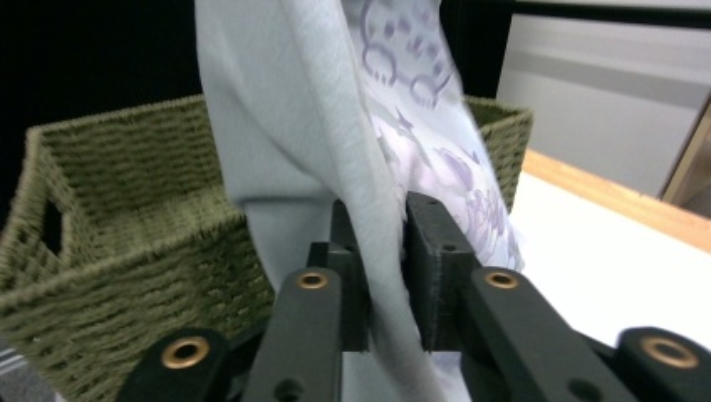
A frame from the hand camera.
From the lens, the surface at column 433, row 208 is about 9.6 centimeters away.
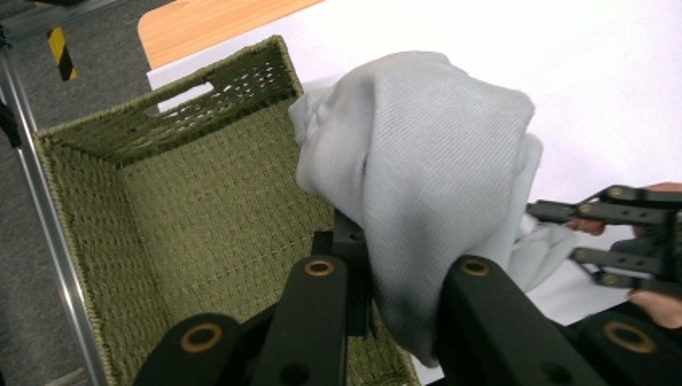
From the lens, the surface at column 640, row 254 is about 23.6 centimeters away.
